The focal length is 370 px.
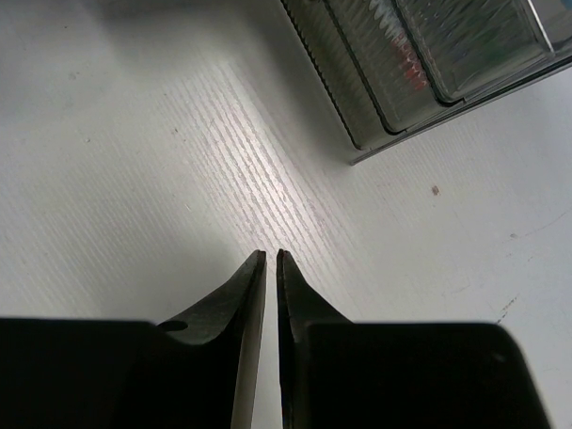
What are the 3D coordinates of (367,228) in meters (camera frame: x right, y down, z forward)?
(0.057, 0.010, 0.259)

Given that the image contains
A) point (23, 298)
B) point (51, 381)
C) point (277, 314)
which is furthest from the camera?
point (23, 298)

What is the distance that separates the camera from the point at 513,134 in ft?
0.92

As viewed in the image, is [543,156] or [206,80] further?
[543,156]

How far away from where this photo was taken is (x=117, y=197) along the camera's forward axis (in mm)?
231

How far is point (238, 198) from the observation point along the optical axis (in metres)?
0.24

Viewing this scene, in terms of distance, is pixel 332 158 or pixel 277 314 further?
pixel 332 158

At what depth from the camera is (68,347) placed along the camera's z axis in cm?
3.3

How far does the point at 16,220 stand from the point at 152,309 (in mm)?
97

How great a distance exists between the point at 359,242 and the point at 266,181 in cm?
7.7

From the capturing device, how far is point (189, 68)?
241mm

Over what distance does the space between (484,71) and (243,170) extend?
15.5 cm

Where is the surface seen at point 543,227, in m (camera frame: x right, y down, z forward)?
(0.201, 0.010, 0.284)

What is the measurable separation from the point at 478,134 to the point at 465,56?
0.17 metres

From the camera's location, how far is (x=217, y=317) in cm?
8.2

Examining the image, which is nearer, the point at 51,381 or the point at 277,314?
the point at 51,381

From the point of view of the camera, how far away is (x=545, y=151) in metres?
0.29

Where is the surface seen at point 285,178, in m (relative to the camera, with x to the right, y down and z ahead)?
(0.000, -0.024, 0.250)

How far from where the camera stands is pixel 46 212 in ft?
0.73

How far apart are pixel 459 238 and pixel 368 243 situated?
2.83 inches

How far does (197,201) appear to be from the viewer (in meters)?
0.24

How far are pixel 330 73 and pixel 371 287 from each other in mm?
146

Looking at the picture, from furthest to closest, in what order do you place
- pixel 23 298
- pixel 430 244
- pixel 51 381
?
pixel 430 244 > pixel 23 298 > pixel 51 381
